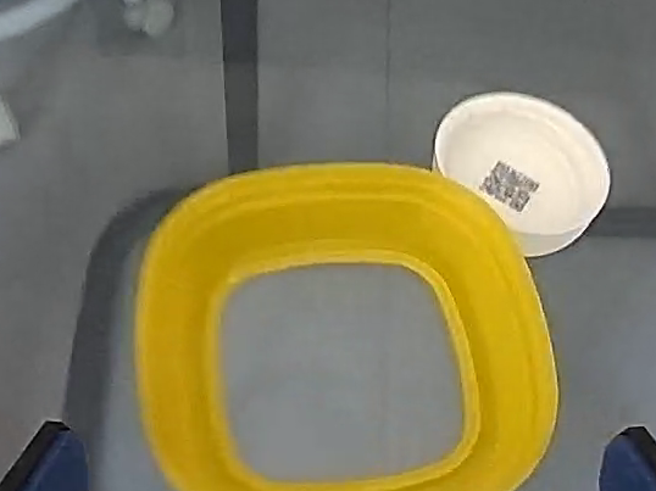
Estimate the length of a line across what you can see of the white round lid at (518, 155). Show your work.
True size ≈ 4.1 cm
Endpoints: (460, 101), (591, 224)
Size in the image = √((591 − 460)² + (224 − 101)²) = 180 px
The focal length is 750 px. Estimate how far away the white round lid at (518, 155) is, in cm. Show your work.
Depth = focal length × true size ÷ size in the image = 750 × 4.1 ÷ 180 = 17.1 cm
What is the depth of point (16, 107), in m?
0.195
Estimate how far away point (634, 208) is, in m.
0.193
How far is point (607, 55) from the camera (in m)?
0.233
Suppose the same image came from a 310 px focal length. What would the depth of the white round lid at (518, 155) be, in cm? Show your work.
Depth = focal length × true size ÷ size in the image = 310 × 4.1 ÷ 180 = 7.1 cm
